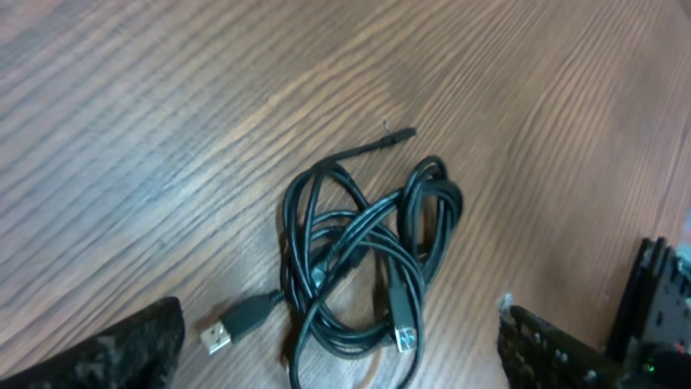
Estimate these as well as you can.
| camera depth of the spot at (447, 98) | 0.297 m |
| the spot at (476, 371) minus the spot at (288, 339) depth | 0.054 m |
| the spot at (193, 283) depth value | 0.195 m |
| camera range to the spot at (662, 326) | 0.336 m |
| the spot at (585, 326) vs the spot at (409, 226) nearer | the spot at (409, 226) |
| true distance the spot at (447, 98) to the spot at (409, 226) | 0.133 m |
